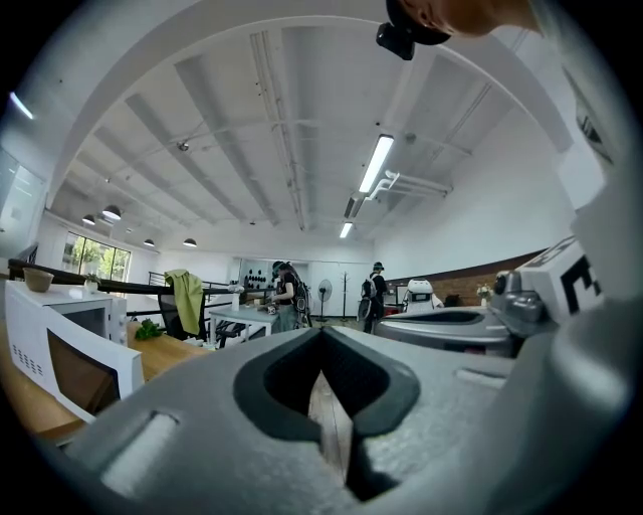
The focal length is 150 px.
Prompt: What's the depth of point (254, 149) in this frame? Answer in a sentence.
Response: Seen from the camera, point (254, 149) lies at a depth of 2.45 m.

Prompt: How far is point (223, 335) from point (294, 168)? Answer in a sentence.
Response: A string stretched from point (223, 335) to point (294, 168) would measure 2.90 m.

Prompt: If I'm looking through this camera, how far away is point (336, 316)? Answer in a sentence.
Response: The distance from the camera to point (336, 316) is 4.92 m.

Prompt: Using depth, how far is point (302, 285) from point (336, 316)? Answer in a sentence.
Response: The actual distance between point (302, 285) and point (336, 316) is close to 3.45 m.

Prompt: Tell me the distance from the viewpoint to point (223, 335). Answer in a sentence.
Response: The distance from the camera to point (223, 335) is 1.21 m.

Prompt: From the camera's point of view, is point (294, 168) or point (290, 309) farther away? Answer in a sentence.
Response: Looking at point (290, 309) and point (294, 168), the one further back is point (294, 168).

